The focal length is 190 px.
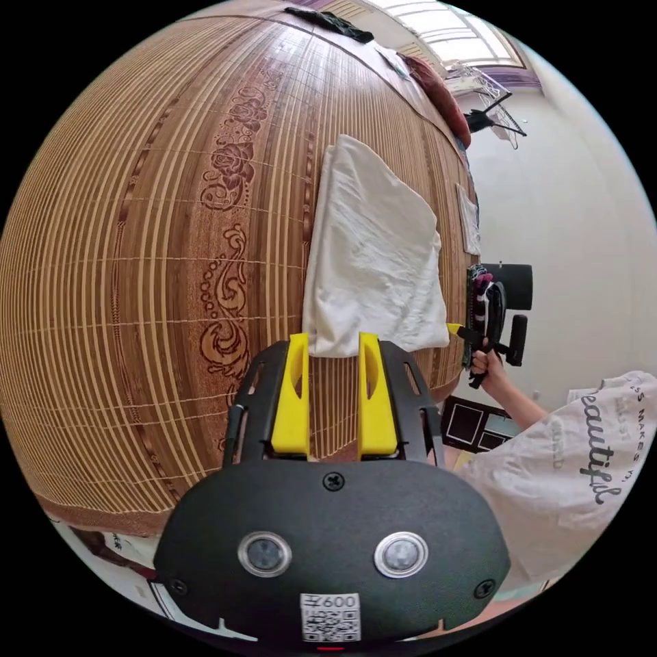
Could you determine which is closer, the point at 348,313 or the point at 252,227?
the point at 252,227

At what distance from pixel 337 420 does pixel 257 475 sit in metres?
0.336

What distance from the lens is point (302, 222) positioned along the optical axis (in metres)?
0.260

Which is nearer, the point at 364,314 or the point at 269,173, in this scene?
the point at 269,173

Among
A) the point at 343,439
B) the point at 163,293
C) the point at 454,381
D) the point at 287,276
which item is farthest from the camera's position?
the point at 454,381

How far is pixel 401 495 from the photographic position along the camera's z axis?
0.043 m

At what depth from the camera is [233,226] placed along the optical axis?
0.203 m

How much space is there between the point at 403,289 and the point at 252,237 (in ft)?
1.050

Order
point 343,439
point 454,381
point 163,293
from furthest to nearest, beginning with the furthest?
1. point 454,381
2. point 343,439
3. point 163,293

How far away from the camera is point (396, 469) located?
0.050m

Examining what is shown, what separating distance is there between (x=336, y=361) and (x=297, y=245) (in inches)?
7.85

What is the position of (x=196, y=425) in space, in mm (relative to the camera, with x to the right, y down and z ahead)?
(-183, 120, 205)

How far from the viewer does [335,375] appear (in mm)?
338

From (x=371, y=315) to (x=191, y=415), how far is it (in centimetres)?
32.4

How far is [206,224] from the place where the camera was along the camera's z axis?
18.4cm

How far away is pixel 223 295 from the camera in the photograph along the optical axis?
21.1 centimetres

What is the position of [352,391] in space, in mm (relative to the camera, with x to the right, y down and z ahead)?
(39, 110, 373)

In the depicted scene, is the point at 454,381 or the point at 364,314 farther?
the point at 454,381

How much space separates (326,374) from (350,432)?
6.56 inches

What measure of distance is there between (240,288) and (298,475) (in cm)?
22.7

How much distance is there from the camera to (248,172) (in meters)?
0.195

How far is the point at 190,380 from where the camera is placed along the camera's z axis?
19.8 centimetres

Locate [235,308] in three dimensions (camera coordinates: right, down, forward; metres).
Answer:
(-0.122, -0.033, 0.223)
